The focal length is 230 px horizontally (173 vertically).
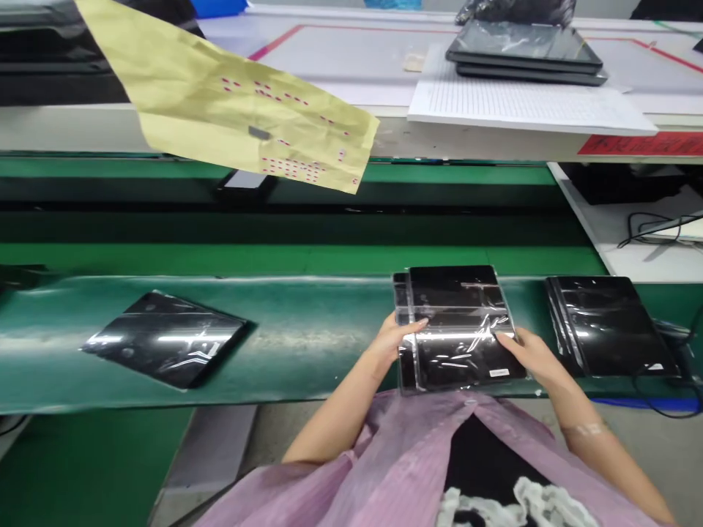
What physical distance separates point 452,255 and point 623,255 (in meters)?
0.49

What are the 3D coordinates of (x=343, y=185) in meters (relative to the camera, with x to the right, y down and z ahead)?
(-0.007, -0.122, 0.290)

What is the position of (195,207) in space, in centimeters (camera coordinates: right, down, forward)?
(-51.9, -25.8, 101.5)

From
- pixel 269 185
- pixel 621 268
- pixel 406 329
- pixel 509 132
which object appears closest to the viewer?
pixel 509 132

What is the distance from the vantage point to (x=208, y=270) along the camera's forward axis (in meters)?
0.74

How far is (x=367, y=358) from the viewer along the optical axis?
0.36 m

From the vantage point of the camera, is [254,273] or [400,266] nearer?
[400,266]

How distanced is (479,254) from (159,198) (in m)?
1.11

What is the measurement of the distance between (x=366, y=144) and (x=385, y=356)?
0.37 m

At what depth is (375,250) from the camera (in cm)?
70.2

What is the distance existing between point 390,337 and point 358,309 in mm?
233

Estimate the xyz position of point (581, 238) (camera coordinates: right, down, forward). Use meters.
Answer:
(0.752, -0.112, 0.596)

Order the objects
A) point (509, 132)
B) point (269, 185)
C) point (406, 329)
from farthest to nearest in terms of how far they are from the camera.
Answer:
point (269, 185), point (406, 329), point (509, 132)

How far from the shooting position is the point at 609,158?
178 mm

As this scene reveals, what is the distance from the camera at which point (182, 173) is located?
3.043 ft

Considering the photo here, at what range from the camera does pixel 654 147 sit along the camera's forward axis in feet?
0.51

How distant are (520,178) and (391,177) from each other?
1.617 feet

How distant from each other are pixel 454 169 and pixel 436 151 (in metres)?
0.75

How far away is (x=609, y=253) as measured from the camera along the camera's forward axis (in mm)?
480

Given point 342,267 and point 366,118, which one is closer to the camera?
point 366,118

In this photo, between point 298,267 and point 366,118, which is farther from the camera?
point 298,267

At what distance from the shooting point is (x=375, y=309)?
0.59 metres

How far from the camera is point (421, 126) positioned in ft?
0.67
